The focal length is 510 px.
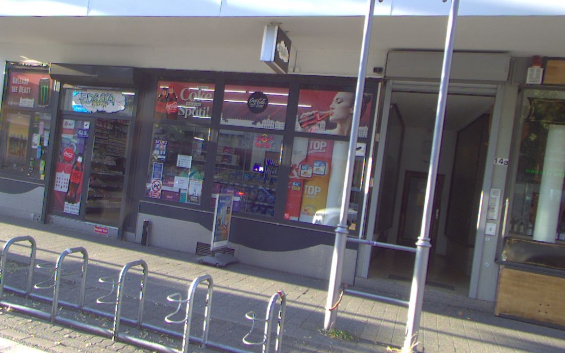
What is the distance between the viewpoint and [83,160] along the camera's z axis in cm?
1009

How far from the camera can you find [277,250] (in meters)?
8.80

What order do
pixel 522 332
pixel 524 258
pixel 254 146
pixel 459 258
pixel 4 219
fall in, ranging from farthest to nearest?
pixel 254 146
pixel 459 258
pixel 4 219
pixel 524 258
pixel 522 332

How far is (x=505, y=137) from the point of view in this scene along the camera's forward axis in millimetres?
8035

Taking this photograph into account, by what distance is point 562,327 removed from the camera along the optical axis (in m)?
7.58

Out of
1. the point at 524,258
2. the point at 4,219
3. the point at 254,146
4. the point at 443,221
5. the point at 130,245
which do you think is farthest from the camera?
the point at 254,146

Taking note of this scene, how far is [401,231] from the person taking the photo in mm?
14054

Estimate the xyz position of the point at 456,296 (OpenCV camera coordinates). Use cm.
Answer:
(256, 174, 809)

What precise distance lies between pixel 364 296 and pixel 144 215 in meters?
4.30

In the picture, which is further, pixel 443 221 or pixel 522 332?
pixel 443 221

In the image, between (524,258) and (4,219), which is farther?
(4,219)

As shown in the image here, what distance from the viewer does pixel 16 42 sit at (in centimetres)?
1030

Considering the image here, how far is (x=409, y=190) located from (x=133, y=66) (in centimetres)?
785

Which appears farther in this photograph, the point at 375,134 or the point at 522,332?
the point at 375,134

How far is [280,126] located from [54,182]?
16.3 feet

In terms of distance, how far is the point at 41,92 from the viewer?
1030cm

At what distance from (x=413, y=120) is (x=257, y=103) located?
191 inches

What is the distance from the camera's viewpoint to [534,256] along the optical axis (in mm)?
7787

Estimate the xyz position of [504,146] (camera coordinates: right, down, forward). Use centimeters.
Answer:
(319, -41, 803)

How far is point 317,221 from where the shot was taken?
28.8 ft

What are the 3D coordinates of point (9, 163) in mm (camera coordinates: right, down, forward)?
(-5995, -277, 10555)

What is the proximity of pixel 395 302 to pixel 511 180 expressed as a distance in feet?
10.2

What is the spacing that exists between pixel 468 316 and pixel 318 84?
161 inches
